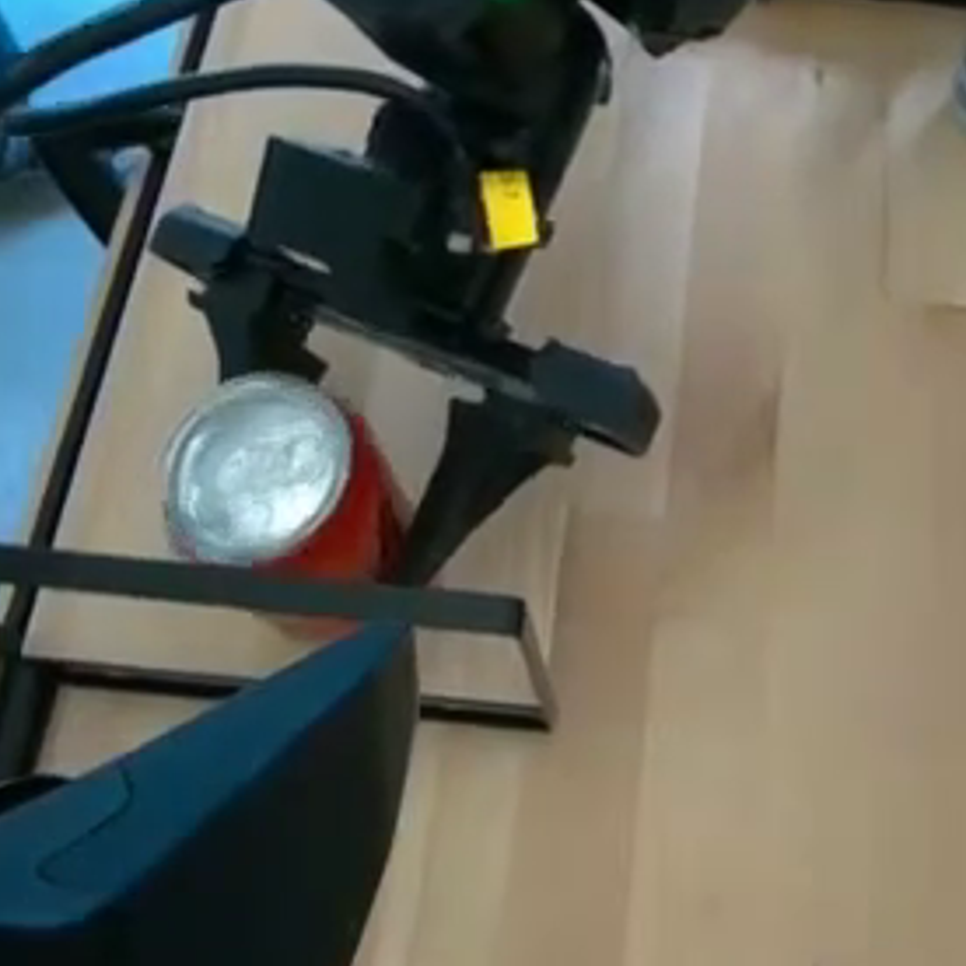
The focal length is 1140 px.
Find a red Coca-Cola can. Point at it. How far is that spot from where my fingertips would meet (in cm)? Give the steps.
Where the fingertips would meet: at (759, 669), depth ≈ 11.0 cm
Red Coca-Cola can: at (281, 505), depth ≈ 32.0 cm
Ahead = object depth - fingertip depth = 32.0 - 11.0 = 21.0 cm
Right of the fingertips ≈ -11.5 cm
Down from the fingertips ≈ -0.9 cm
Distance = √(ahead² + right² + down²) = √(21.0² + (-11.5)² + (-0.9)²) = 24.0 cm
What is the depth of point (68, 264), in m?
1.504
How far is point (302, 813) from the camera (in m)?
0.081
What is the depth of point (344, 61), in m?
0.536
